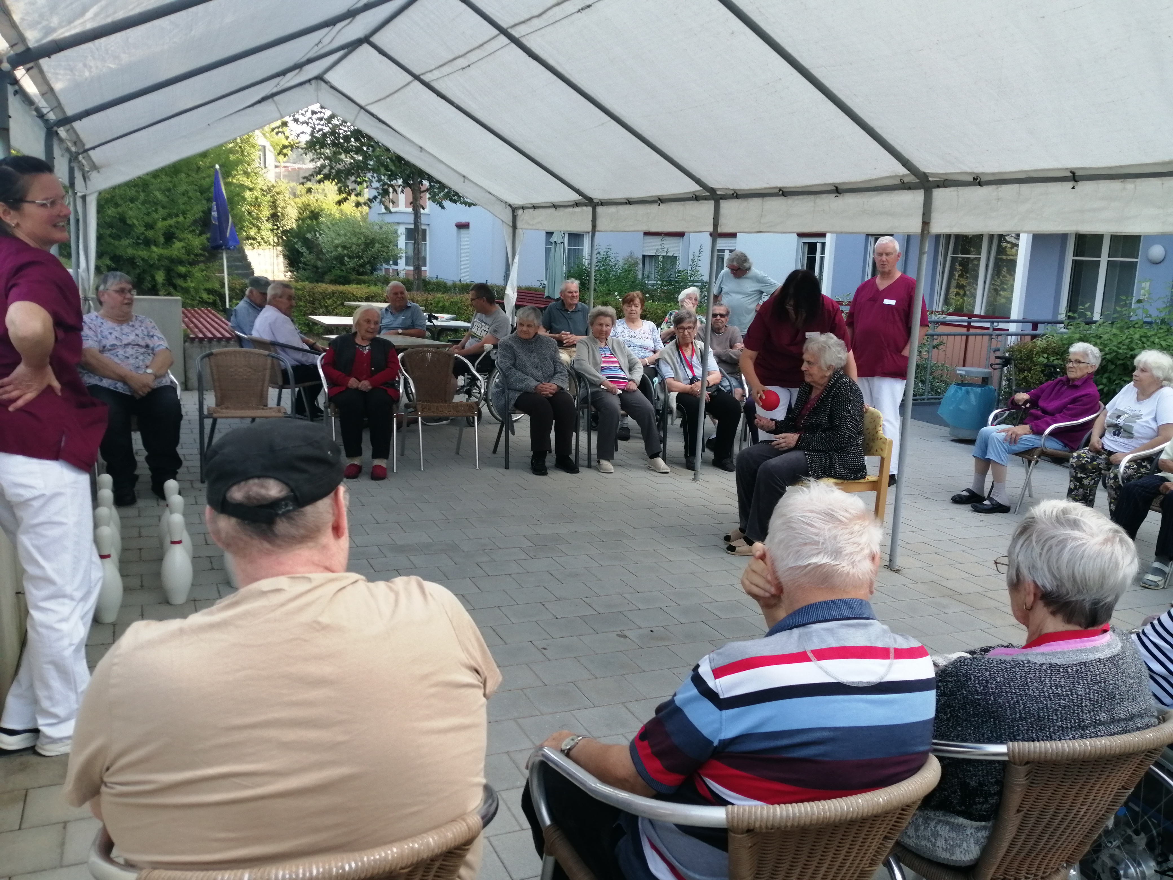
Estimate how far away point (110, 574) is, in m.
3.961
